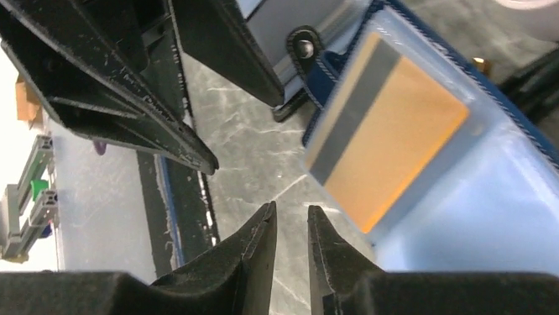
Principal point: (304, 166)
Relative to the gripper's fingertips, what are the x, y and z of the gold credit card? Camera axes x right, y down, z forward; units millimeters. Answer: (44, -39, 8)
